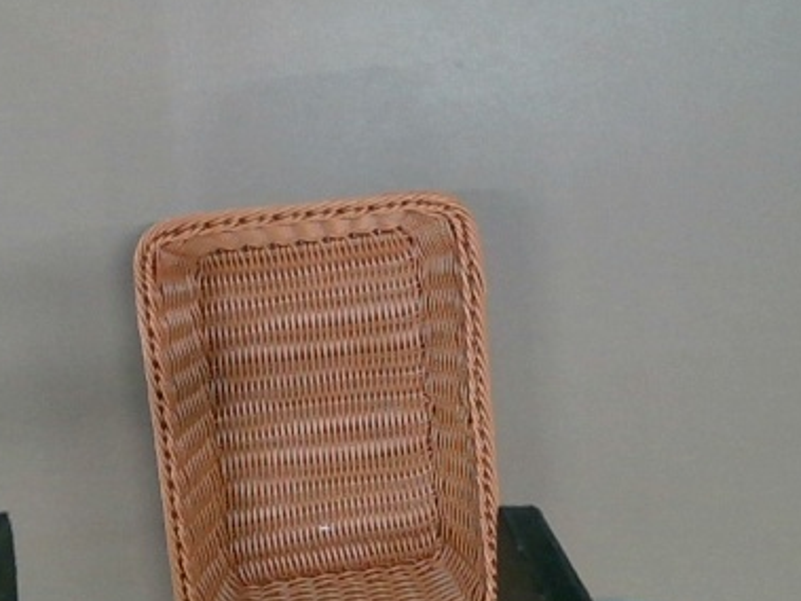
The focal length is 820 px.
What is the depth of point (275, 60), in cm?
61.3
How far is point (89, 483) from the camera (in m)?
0.651
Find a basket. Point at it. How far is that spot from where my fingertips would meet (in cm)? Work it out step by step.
Where the fingertips would meet: at (257, 523), depth ~ 16.4 cm
Basket: at (313, 333), depth ~ 63.1 cm
Forward = object depth - fingertip depth = 63.1 - 16.4 = 46.7 cm
Right of the fingertips ~ 1.2 cm
Down from the fingertips ~ 2.3 cm
Distance = sqrt(forward**2 + right**2 + down**2) = sqrt(46.7**2 + 1.2**2 + 2.3**2) = 46.8 cm
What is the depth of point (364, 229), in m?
0.605
